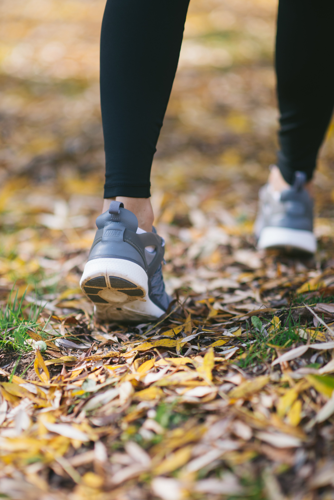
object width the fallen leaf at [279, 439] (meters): 0.016
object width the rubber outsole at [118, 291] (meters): 0.095
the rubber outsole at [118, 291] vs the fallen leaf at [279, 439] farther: rubber outsole
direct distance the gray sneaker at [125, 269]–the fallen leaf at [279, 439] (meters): 0.288
